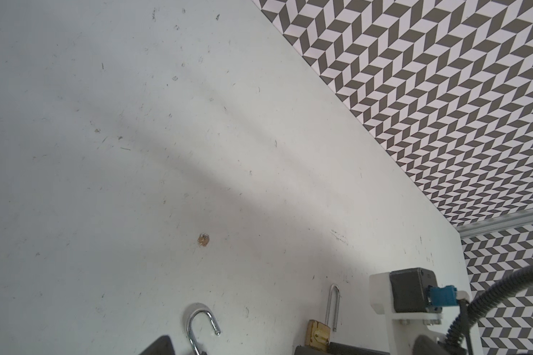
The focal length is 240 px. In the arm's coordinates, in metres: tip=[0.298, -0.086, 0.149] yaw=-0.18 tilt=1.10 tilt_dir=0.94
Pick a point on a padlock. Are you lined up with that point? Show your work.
Padlock: at (318, 331)
Spot straight below the gripper: (173, 347)
Gap right in the image ≈ 0.149 m
Gap up in the image ≈ 0.013 m
Image right, in the arm's axes = (cos(yaw), sin(yaw)) = (cos(-0.18), sin(-0.18)) = (0.984, -0.179)
Image up, in the arm's axes = (-sin(yaw), cos(yaw)) = (0.179, 0.984)
Move = gap right × image right + gap up × image up = 0.149 × (0.984, -0.179) + 0.013 × (0.179, 0.984) = (0.149, -0.014) m
Target = tip + move = (0.298, -0.086) + (0.149, -0.014) = (0.447, -0.100) m
Length of the move = √(0.149² + (-0.014)²) = 0.150 m
Lined up (within 0.02 m)? 0.150 ≥ 0.02, so no
